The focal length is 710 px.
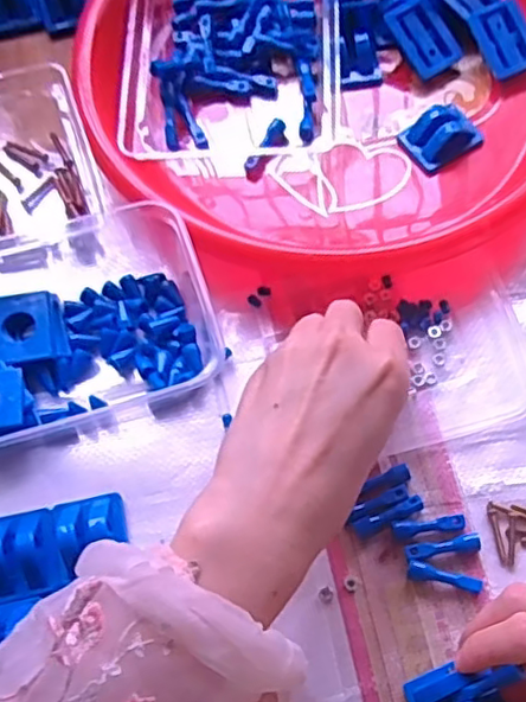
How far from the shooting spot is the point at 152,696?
0.220m

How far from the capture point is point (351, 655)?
31.4 centimetres

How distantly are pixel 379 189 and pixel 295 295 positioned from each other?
0.083 m

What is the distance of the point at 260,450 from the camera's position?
285mm

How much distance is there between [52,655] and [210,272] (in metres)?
0.246

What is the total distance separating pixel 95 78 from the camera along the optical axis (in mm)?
479

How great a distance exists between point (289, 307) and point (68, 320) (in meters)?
0.120

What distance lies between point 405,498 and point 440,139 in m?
0.227

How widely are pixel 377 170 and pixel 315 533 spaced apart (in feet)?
0.815

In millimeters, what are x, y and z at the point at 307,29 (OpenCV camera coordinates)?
(34, -195, 512)

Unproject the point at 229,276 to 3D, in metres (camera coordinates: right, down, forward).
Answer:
(-0.016, -0.036, 0.424)

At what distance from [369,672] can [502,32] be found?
406 millimetres

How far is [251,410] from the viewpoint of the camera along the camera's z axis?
11.88 inches

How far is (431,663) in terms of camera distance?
0.304 metres

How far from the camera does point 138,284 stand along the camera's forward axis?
0.436 meters

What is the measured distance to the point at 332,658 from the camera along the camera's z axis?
1.034 ft

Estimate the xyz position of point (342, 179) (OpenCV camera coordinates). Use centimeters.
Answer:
(5.1, -9.7, 45.7)

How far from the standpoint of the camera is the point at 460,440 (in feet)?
1.192
